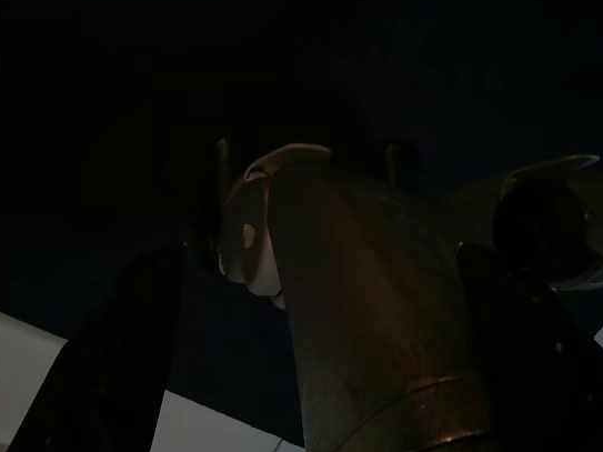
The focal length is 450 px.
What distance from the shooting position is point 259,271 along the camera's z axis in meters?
0.292

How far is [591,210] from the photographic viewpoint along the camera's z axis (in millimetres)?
324

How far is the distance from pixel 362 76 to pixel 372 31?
0.200 feet

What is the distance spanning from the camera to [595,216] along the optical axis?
12.64 inches

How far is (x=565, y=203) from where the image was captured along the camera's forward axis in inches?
12.70

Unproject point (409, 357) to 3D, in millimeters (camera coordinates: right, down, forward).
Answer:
(24, 29, 100)

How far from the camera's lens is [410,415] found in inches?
3.61

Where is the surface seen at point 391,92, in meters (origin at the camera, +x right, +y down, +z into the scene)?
(0.127, -0.188, 0.626)

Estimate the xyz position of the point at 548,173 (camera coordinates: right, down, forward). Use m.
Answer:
(0.179, -0.038, 0.322)

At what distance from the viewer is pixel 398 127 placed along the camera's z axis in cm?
64.0

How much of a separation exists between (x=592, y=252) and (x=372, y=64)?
394mm

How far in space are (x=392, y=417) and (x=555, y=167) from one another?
0.305 metres

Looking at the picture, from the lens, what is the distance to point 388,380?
9.9cm

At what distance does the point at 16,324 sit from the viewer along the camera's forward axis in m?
0.562

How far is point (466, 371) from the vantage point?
9.3 centimetres

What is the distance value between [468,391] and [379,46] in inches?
23.38

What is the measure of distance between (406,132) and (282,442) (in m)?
0.526
